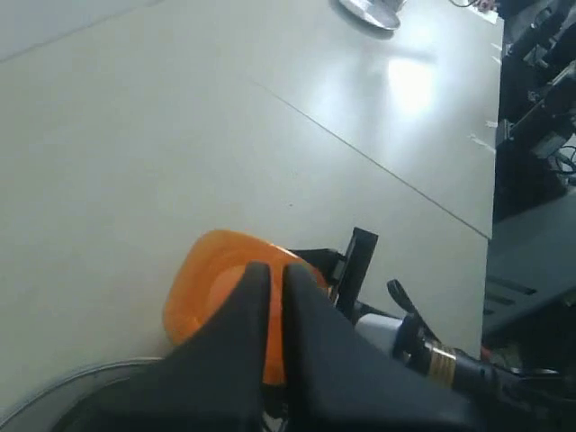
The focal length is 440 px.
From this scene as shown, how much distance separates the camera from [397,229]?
0.63m

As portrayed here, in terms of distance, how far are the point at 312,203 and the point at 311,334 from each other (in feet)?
1.70

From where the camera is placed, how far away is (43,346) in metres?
0.37

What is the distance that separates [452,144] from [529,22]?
2.800 ft

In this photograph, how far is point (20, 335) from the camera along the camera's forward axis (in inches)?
14.50

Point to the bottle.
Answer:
[202,280]

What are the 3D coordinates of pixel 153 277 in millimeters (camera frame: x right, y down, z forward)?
(-131, 81, 441)

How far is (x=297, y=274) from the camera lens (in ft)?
0.36

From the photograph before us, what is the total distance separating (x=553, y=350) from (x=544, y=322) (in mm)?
70

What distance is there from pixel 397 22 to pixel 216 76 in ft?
1.99

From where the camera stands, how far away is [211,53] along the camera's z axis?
72.6 centimetres

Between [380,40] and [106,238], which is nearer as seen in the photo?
[106,238]

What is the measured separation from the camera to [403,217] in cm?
64.7

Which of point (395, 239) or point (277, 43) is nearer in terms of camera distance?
point (395, 239)

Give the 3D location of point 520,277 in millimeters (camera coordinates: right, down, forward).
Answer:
(539, 188, 1029)

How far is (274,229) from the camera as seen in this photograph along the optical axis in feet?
1.78

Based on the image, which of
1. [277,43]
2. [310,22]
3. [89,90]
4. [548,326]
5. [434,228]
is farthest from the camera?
[548,326]

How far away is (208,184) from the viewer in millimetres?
548
